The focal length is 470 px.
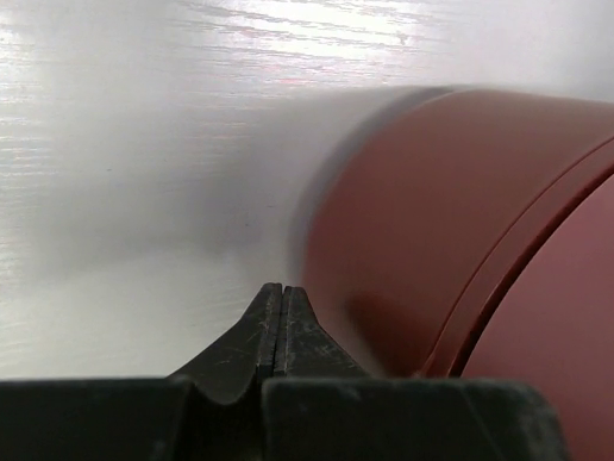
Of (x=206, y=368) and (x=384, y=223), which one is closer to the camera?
(x=206, y=368)

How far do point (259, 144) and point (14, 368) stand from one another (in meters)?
0.117

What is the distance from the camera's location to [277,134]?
168 mm

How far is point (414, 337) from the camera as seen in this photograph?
0.368 ft

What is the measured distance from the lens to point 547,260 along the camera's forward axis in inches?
3.68

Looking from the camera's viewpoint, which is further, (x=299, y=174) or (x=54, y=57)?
(x=299, y=174)

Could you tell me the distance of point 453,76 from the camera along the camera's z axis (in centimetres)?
19.0

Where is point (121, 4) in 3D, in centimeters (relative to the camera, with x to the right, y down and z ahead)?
(-5.4, -6.5, 13.5)

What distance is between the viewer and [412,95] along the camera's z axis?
0.607ft

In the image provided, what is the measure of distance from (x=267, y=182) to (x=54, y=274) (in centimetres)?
7.9

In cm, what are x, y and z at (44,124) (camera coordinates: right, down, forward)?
(-7.8, -3.1, 13.7)

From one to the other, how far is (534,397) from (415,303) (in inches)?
3.20

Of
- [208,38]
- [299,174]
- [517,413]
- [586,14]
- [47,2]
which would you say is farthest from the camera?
[586,14]

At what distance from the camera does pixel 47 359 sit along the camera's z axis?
0.163 meters

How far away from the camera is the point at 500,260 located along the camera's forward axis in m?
0.099

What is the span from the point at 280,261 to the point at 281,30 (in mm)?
85

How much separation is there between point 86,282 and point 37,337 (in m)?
0.026

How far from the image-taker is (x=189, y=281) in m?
0.175

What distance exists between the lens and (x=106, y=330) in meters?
0.168

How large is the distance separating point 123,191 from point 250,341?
0.276 ft

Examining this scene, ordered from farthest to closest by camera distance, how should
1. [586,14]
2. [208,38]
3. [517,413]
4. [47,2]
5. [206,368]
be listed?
[586,14] → [208,38] → [47,2] → [206,368] → [517,413]

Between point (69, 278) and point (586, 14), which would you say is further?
point (586, 14)

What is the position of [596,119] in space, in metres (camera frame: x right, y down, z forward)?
(0.072, -0.027, 0.115)
